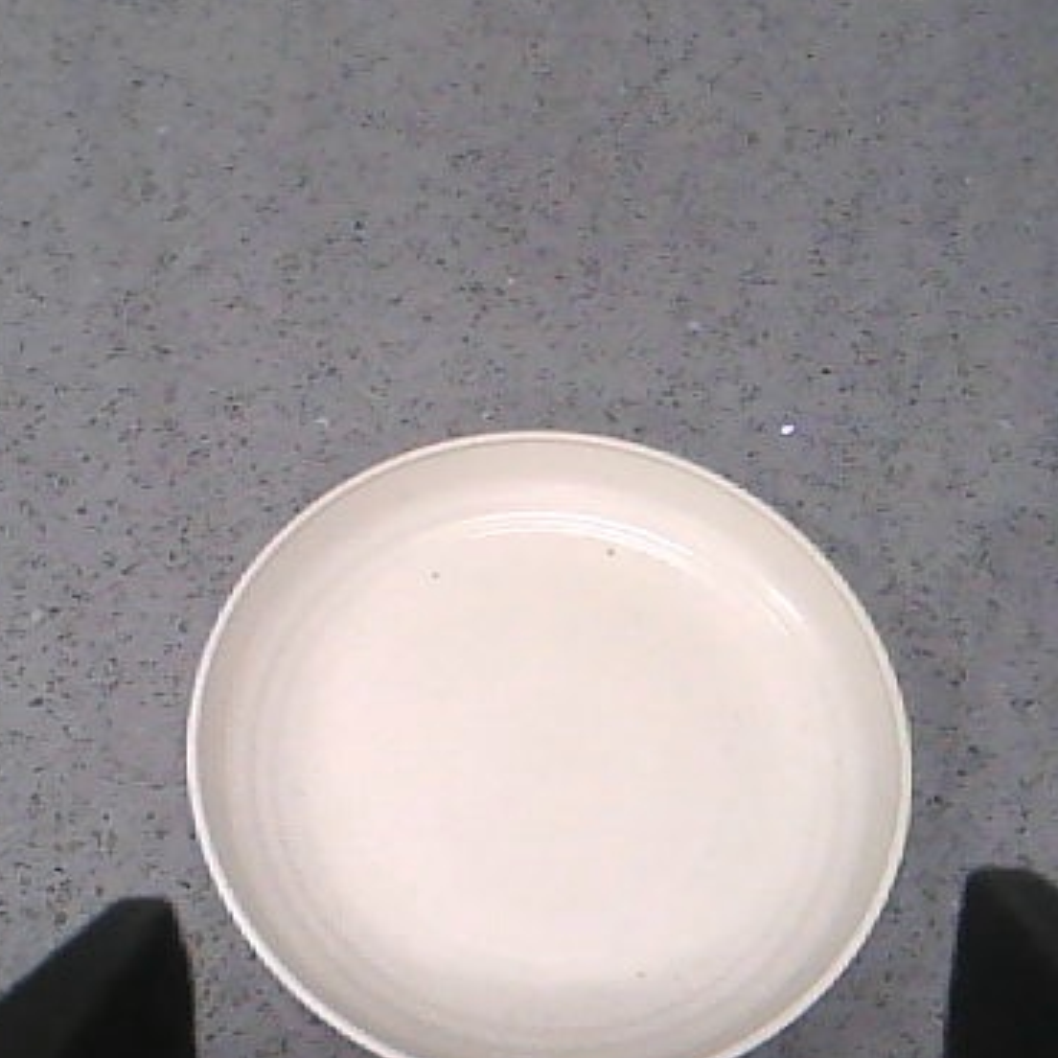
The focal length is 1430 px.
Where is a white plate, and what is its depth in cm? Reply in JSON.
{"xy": [547, 740], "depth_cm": 40.4}
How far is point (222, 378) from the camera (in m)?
0.467
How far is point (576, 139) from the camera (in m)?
0.538
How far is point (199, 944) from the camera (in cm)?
37.4
